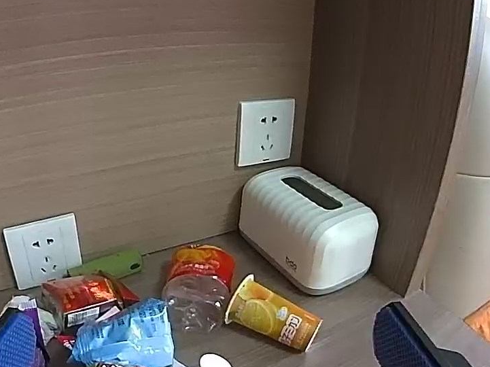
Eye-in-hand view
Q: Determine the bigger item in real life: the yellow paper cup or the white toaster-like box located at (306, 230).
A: The white toaster-like box.
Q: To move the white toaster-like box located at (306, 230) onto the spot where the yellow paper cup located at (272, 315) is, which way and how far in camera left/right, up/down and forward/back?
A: Left: 4.4 centimeters, down: 7.6 centimeters and back: 5.3 centimeters.
